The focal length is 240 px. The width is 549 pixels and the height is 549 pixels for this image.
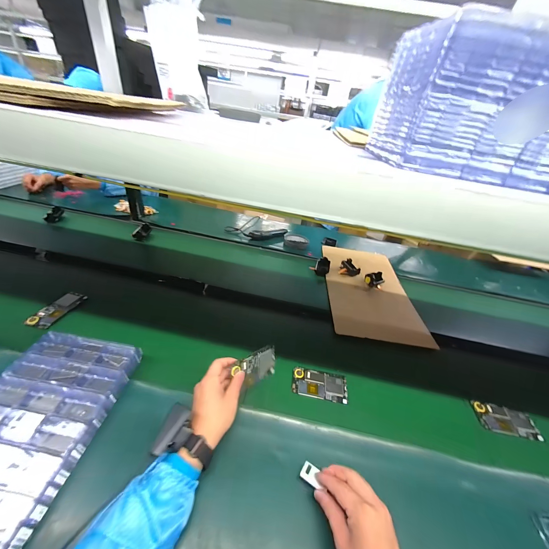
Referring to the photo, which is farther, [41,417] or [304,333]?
[304,333]

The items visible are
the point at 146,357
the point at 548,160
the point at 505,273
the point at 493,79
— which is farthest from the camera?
the point at 505,273

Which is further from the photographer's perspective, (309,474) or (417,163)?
(309,474)

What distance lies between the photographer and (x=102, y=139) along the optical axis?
2.703 ft

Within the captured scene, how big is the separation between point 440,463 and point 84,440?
0.611m

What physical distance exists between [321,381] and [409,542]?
268 millimetres

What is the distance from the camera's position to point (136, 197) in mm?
962

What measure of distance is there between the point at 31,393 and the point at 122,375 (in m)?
0.142

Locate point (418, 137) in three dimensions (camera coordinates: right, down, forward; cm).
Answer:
(13.9, -13.2, 22.9)

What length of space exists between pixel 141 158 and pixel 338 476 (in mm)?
1215

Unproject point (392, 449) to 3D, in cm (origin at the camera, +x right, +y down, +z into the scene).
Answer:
(22.1, 32.8, 44.3)

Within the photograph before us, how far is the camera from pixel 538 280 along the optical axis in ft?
3.343

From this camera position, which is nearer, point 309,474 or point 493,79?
point 493,79

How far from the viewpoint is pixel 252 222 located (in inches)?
47.25

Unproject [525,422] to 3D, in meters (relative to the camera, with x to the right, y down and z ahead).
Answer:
(0.561, 0.331, 0.530)

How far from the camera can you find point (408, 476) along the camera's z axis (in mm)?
423

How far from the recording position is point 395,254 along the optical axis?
1285mm

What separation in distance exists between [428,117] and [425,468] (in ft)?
1.792

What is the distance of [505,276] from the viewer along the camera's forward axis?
1098mm

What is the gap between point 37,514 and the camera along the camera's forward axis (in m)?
0.322

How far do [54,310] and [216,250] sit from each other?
0.526m

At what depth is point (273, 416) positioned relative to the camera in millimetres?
461

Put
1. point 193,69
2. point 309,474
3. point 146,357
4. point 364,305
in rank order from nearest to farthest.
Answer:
point 309,474, point 146,357, point 193,69, point 364,305
